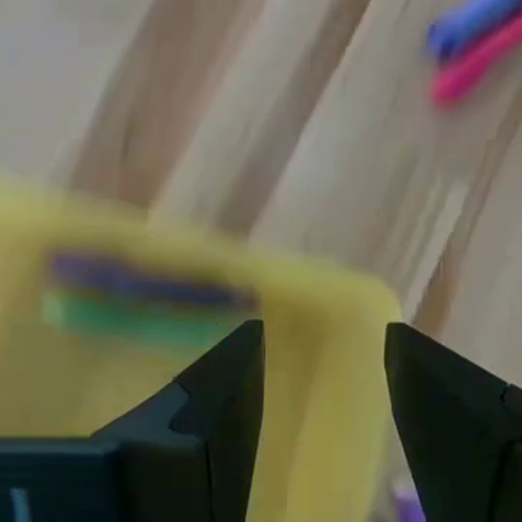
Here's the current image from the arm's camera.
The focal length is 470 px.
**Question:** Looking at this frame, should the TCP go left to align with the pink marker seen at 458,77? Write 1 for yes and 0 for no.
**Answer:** 0

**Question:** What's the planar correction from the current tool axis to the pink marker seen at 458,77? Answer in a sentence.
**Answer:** To center the pink marker seen at 458,77 on the tool axis, the gripper moves 75 mm to the right and 64 mm up.

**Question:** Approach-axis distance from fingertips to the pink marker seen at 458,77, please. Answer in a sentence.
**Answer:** The approach depth from the fingertips to the pink marker seen at 458,77 is about 159 mm.

